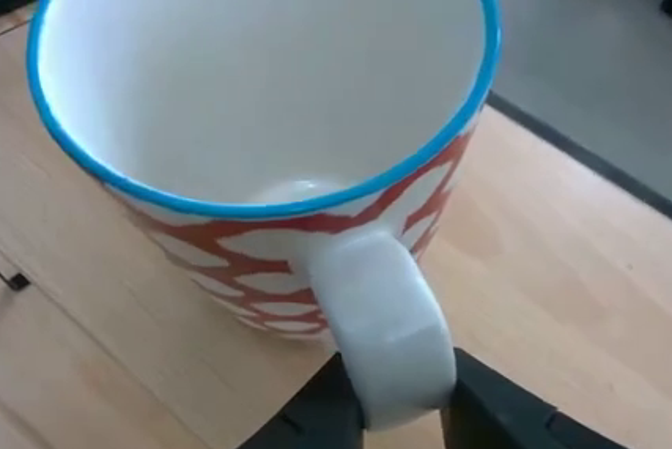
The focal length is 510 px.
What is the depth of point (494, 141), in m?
0.238
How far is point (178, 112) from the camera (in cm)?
12.9
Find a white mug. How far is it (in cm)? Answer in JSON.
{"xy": [266, 117], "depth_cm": 14.6}
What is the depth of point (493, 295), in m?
0.198
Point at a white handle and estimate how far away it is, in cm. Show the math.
Position in the image: (372, 290)
Endpoints: (351, 235), (422, 412)
Size in the image = √((422 - 351)² + (412 - 235)²) = 191 px
Actual size ≈ 3.3 cm
Distance = focal length × actual size / size in the image = 510 × 3.3 / 191 = 8.8 cm
